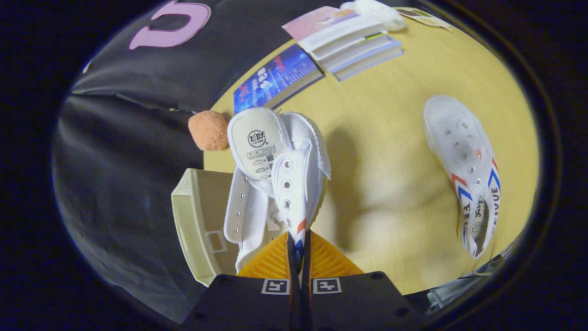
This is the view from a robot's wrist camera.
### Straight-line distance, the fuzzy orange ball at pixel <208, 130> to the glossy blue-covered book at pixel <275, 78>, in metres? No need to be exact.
0.27 m

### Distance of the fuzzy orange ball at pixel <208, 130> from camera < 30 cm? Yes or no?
no

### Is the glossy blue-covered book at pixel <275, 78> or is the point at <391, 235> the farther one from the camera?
the glossy blue-covered book at pixel <275, 78>

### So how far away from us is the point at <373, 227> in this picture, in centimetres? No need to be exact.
25 cm

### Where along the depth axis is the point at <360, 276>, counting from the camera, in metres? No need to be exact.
0.06 m

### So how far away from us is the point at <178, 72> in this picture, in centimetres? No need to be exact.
47 cm

